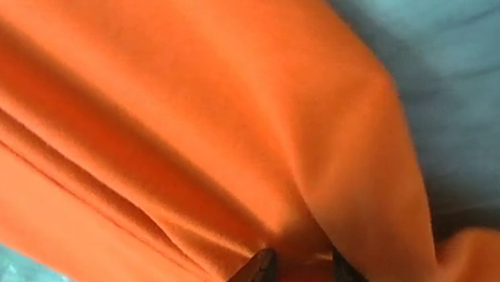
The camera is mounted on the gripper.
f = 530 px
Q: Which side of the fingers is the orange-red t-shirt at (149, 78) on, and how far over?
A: left 3.3 centimeters
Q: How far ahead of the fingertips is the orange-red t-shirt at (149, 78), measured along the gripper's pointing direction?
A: 1.3 centimeters
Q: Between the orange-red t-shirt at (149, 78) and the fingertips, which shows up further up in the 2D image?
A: the orange-red t-shirt at (149, 78)
